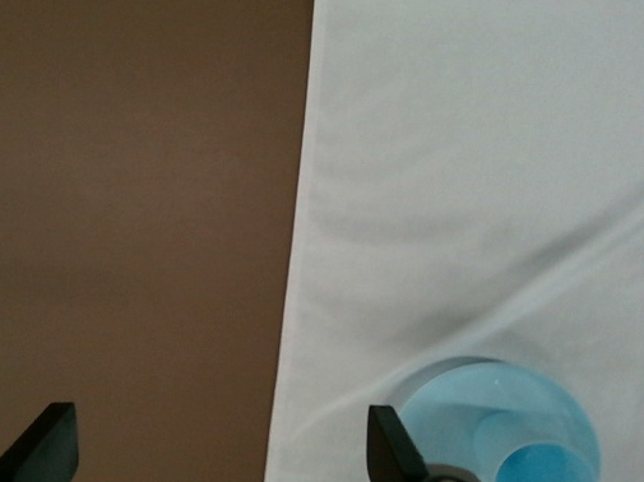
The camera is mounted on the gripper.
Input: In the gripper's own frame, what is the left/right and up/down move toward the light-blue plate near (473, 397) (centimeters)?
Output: right by 21.6 centimeters, down by 10.4 centimeters
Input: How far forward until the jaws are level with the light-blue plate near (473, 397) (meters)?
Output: 0.286 meters
